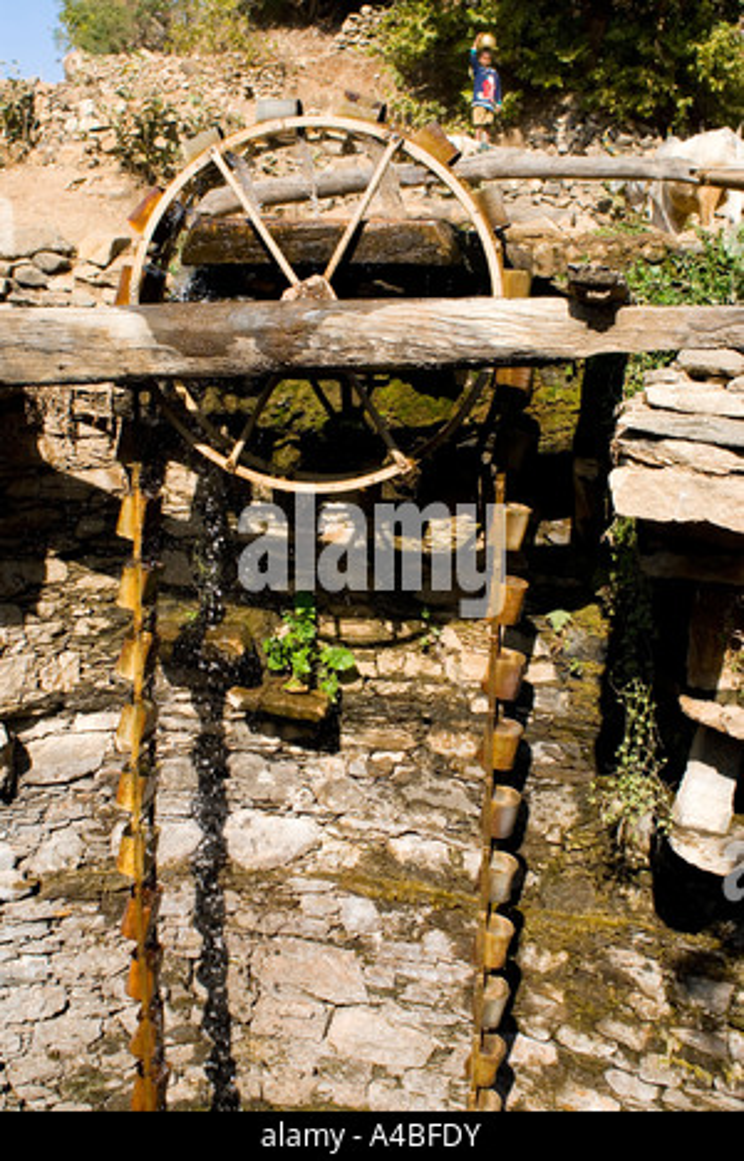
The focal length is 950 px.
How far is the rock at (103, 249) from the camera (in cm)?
527.0
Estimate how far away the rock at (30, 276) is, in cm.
526.2
